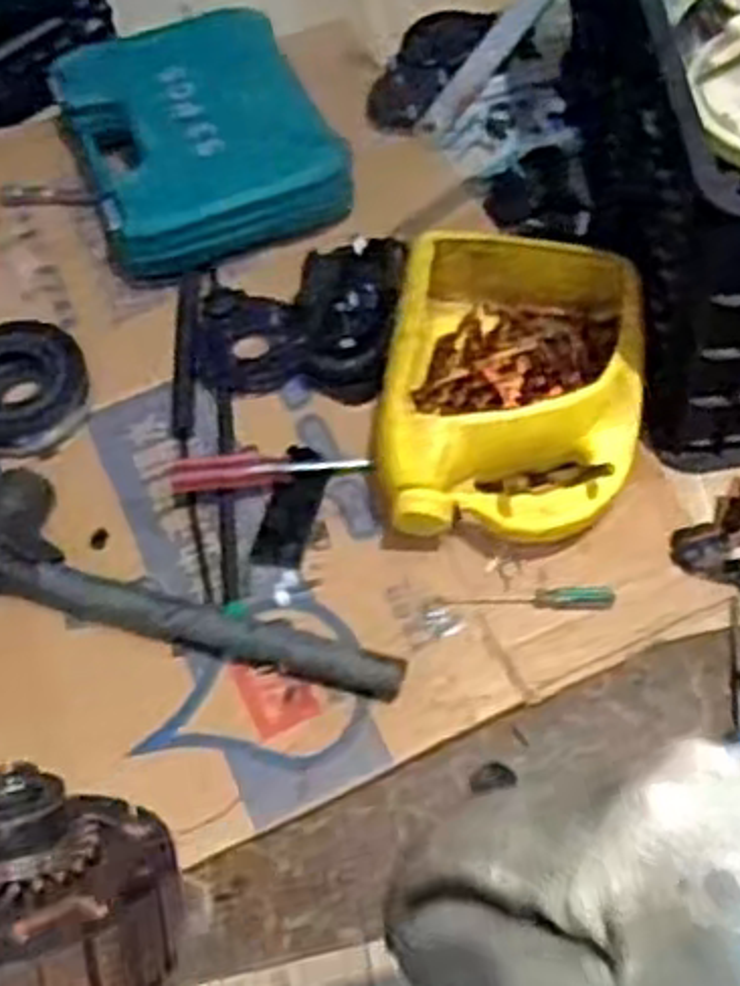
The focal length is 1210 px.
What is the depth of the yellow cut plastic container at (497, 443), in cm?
87.2
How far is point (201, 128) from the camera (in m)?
0.995
